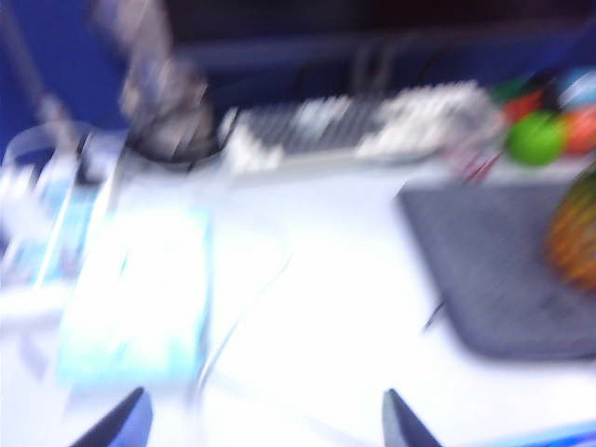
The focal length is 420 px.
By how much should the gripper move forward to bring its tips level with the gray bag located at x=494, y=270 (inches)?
12.0in more.
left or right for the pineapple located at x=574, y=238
Looks like right.
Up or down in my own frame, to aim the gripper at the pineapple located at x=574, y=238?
It's down in the gripper's frame.
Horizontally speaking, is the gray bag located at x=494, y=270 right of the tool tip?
yes
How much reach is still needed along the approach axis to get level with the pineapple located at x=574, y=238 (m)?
0.305m in the pointing direction.
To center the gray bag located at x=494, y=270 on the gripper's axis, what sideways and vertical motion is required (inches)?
It's 8.1in right and 7.1in down.
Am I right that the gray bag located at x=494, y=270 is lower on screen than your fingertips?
No.
